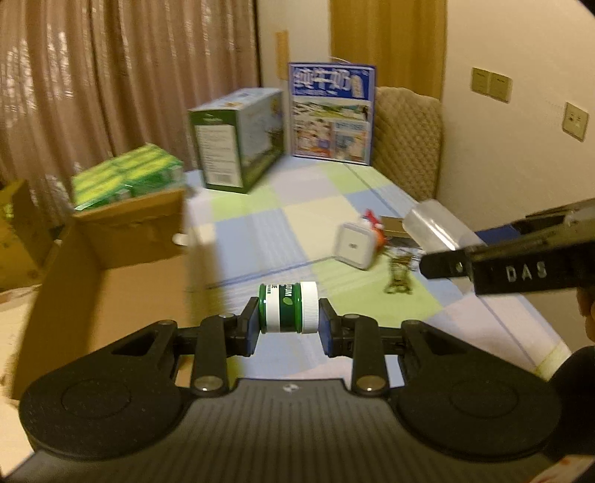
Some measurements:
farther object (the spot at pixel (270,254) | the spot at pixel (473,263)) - the spot at pixel (270,254)
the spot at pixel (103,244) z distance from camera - 41.2 centimetres
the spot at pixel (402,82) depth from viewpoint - 80.1 centimetres
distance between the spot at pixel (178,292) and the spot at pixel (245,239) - 16.5 centimetres
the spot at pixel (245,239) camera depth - 51.5 centimetres
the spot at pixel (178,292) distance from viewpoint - 40.8 centimetres
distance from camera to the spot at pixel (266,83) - 130.9 centimetres
